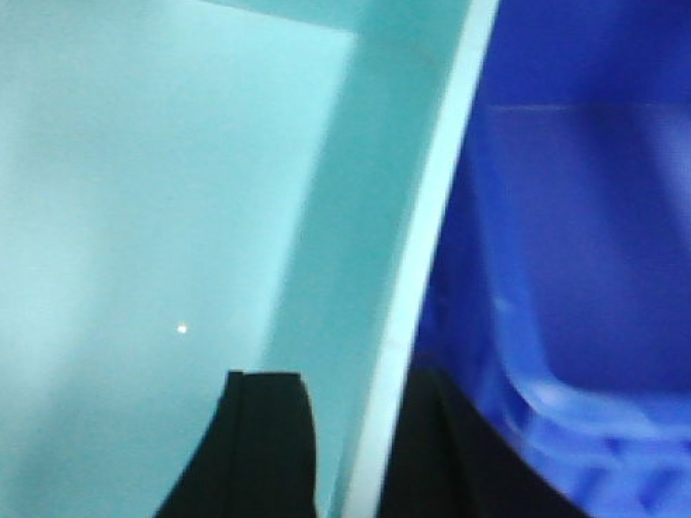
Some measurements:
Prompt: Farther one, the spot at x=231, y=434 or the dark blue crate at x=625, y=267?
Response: The dark blue crate at x=625, y=267

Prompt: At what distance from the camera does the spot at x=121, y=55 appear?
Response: Roughly 21.2 centimetres

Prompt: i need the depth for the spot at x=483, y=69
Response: Roughly 56.3 centimetres

